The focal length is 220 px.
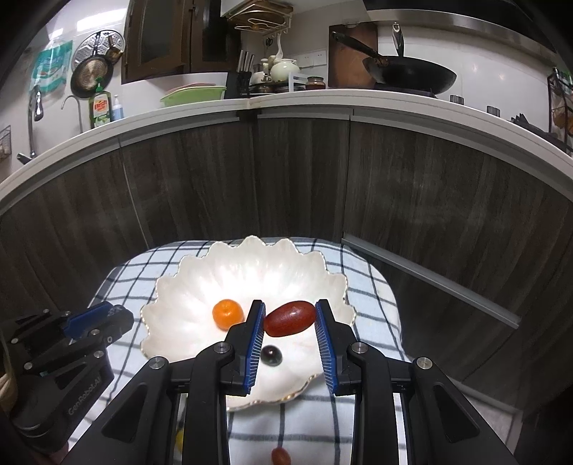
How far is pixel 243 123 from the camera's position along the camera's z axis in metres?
0.664

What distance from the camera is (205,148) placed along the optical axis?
24.02 inches

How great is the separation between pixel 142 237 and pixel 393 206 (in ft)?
2.298

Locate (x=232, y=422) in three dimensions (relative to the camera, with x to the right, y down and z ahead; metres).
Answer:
(-0.067, 0.205, 0.189)

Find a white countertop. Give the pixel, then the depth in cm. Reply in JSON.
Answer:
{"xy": [287, 104], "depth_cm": 52.5}

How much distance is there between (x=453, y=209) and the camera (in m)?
0.368

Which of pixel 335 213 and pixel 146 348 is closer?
pixel 146 348

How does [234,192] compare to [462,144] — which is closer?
[462,144]

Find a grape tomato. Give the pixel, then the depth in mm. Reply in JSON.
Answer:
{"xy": [289, 318], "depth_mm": 108}

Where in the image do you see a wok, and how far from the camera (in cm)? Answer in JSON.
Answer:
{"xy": [412, 77], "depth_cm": 41.9}

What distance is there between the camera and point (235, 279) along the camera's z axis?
0.376m

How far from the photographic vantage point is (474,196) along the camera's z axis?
32.0 cm

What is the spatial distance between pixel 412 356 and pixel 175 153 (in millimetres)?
993

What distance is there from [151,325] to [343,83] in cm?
119.2

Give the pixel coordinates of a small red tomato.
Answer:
(280, 456)

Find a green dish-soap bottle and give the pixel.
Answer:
[101,109]

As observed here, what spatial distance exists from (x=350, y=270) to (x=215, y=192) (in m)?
0.526

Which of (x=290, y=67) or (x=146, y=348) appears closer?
(x=146, y=348)

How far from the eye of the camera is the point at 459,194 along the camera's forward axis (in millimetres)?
345

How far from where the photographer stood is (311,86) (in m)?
0.901

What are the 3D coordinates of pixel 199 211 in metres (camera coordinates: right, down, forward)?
(-0.301, -0.115, 0.688)

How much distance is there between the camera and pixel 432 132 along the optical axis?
32.9 centimetres
